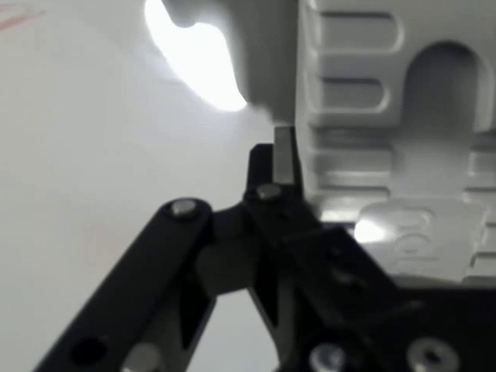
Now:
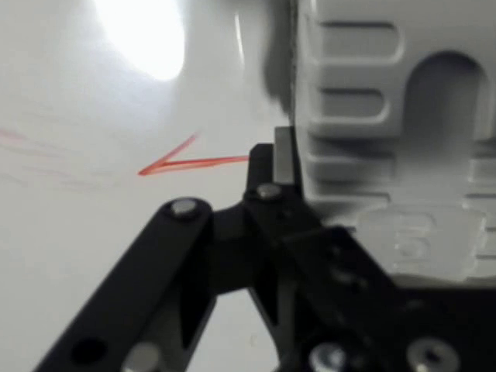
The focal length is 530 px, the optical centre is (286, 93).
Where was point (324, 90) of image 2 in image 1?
moved
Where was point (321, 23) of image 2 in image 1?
moved
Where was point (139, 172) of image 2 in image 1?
hidden
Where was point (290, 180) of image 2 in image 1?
on the gripper
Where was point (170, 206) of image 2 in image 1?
on the gripper
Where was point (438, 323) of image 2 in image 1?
on the gripper
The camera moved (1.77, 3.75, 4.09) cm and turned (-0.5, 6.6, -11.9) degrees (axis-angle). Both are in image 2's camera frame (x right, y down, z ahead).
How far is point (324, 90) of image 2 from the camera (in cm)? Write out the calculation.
In image 1: it moved, so can't triangulate
Depth by eye ~ 11.2 cm
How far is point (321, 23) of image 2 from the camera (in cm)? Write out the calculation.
In image 1: it moved, so can't triangulate
Depth by eye ~ 10.7 cm
